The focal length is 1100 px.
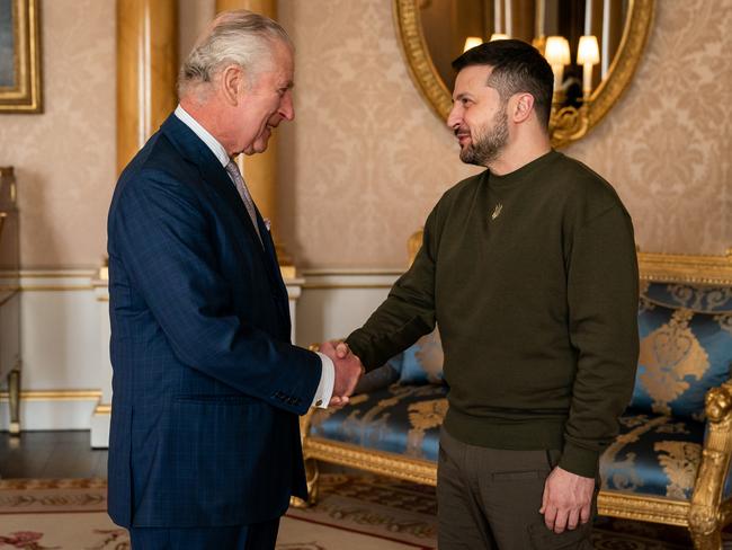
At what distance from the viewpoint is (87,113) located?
216 inches

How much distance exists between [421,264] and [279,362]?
0.63m

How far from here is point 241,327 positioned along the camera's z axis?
203 centimetres

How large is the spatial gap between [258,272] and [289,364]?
0.19 m

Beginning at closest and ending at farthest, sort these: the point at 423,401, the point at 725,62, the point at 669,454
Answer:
1. the point at 669,454
2. the point at 423,401
3. the point at 725,62

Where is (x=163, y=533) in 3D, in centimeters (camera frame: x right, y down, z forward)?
(-38, 49, 208)

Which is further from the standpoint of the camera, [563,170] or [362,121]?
[362,121]

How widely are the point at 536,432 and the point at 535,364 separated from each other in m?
0.14

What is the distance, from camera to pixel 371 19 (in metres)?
5.44

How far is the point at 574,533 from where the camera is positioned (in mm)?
2232

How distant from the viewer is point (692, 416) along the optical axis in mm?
3957

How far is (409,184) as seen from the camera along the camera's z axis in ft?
18.1

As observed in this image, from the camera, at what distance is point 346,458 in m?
4.23

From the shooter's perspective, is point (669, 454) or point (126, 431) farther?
point (669, 454)

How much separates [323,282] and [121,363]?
3.48 m

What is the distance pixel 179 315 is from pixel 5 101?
3.83 meters

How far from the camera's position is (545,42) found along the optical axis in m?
5.14

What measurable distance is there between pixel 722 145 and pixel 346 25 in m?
1.90

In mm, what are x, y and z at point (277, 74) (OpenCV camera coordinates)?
(-175, -395, 2178)

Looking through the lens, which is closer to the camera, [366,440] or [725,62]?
[366,440]

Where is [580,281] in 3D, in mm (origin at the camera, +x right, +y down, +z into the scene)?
(416, 12, 2135)

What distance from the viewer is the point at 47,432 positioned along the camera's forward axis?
5.57 metres

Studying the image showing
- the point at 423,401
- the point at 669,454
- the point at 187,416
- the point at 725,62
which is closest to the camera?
the point at 187,416
